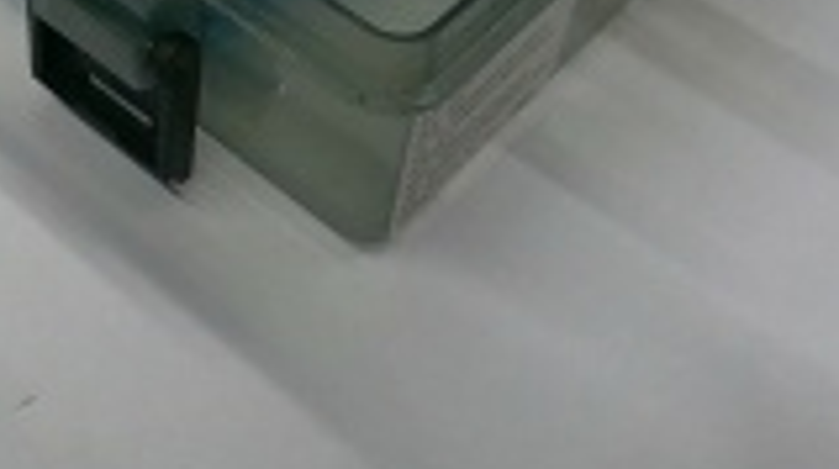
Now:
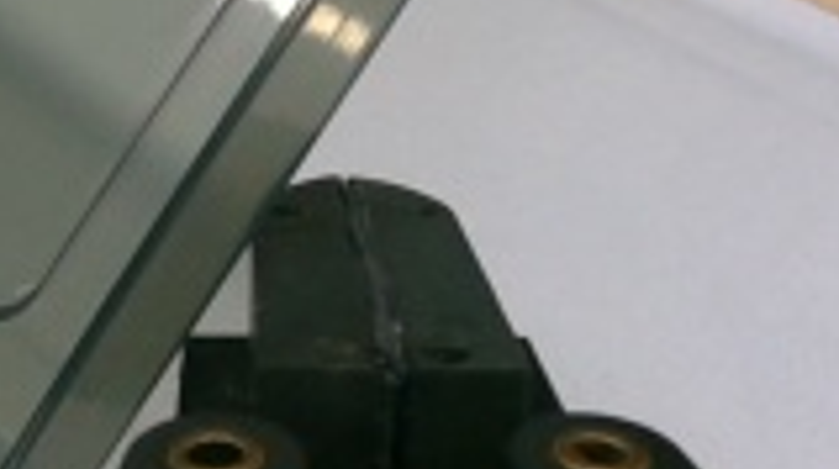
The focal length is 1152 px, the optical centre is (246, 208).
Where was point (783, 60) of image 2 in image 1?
out of view
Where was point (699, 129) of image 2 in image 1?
out of view
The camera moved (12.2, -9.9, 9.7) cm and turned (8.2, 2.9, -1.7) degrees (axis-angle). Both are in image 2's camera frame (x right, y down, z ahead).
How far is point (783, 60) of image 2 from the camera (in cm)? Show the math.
Match in image 1: out of view, so can't triangulate
Depth ≈ 20.0 cm
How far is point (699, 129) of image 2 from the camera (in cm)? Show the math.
Match in image 1: out of view, so can't triangulate
Depth ≈ 18.7 cm
